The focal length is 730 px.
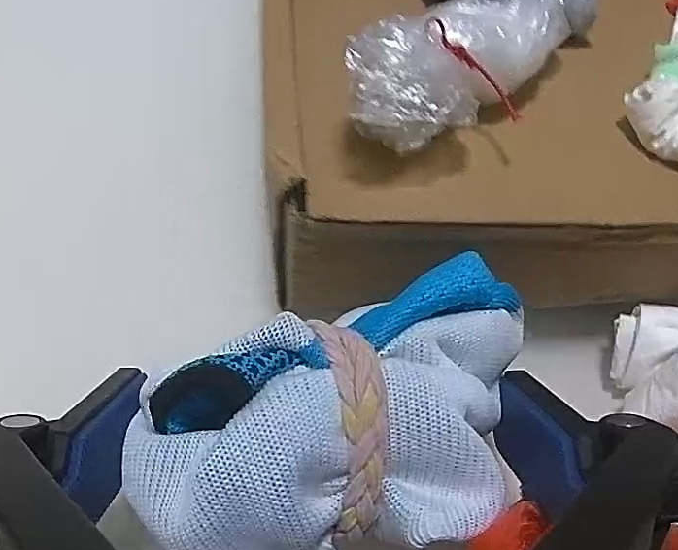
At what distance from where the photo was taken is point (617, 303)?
0.667 ft

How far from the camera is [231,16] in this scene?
270mm

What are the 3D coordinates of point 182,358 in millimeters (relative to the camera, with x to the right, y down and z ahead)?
(-41, 22, 186)

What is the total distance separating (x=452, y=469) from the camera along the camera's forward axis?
0.389 ft

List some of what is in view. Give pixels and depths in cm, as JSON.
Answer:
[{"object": "cardboard tray", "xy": [623, 241], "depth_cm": 16.3}]

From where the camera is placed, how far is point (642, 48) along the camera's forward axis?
273 millimetres

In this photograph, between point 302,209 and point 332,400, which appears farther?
point 302,209

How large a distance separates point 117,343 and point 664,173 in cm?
18.4

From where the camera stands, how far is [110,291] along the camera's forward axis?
0.195 m

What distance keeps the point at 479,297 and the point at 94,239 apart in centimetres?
12.1

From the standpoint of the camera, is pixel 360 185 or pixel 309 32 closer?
pixel 360 185

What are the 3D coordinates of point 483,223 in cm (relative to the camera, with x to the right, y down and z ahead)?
(3.1, -1.1, 15.5)

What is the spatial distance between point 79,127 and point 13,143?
2.4cm

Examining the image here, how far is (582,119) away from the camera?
0.241 metres

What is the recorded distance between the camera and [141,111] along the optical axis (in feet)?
0.775

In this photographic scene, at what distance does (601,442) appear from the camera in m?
0.105

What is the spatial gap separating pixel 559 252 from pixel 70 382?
0.415ft

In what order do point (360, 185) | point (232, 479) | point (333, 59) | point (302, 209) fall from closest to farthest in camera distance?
point (232, 479), point (302, 209), point (360, 185), point (333, 59)
